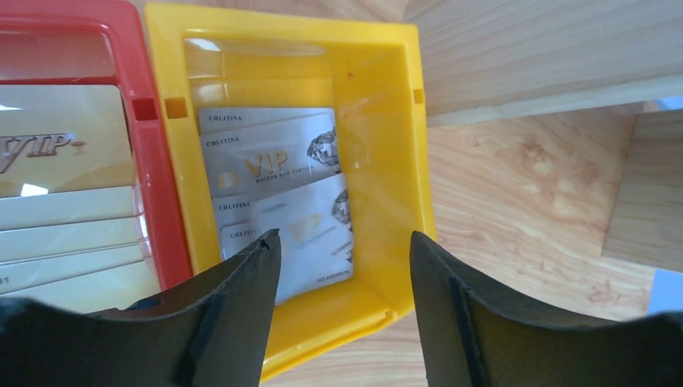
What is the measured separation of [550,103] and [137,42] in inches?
5.98

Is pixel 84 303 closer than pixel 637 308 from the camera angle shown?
Yes

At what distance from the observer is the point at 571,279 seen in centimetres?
40.5

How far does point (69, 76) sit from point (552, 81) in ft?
0.68

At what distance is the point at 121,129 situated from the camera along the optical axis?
169mm

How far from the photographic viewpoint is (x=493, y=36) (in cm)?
17.1

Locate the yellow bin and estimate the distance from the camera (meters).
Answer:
(379, 201), 0.209 meters

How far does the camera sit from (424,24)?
0.752 ft

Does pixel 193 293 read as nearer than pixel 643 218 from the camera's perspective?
Yes

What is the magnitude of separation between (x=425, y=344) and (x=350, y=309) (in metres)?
0.10

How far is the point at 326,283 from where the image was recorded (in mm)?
234

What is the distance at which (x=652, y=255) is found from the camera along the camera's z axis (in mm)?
395

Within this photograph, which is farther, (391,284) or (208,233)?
(391,284)

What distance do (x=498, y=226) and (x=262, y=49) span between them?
10.72 inches

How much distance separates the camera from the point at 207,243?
5.01 inches

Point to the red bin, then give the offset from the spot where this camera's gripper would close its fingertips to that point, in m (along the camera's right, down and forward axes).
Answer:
[165, 210], offset (-0.062, -0.013, -0.029)

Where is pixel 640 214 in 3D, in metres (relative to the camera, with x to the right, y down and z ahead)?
(0.356, 0.021, 0.417)

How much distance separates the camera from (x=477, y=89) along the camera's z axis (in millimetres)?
168

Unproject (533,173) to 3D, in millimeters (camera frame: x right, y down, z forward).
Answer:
(189, -24, 353)
